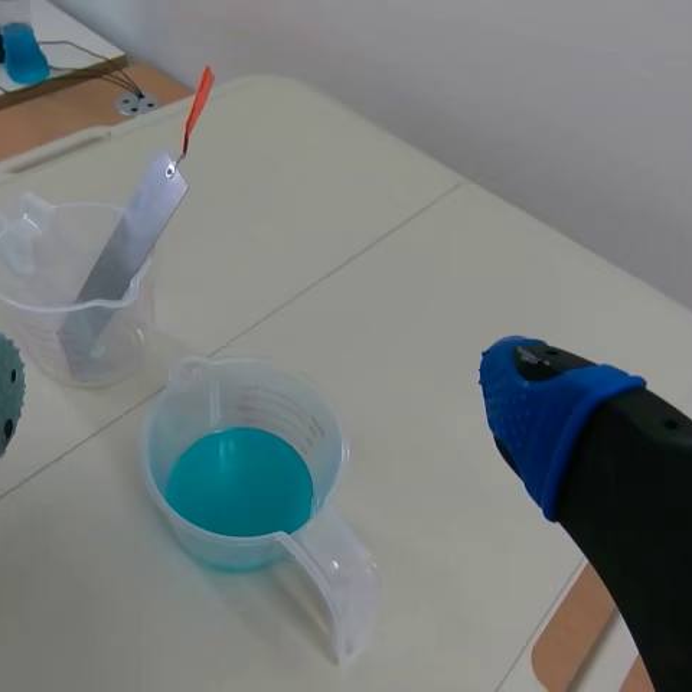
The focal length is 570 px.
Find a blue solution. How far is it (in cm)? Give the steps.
Location: (25, 61)
Edges: (5, 54), (41, 51)
Apparent span = √((41 - 5)² + (54 - 51)²) = 36 px
True span ≈ 5.7 cm
Distance = focal length · true span / apparent span = 570 · 5.7 / 36 = 90.2 cm
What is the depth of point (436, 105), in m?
0.68
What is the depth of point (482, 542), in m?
0.33
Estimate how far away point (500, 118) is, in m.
0.63
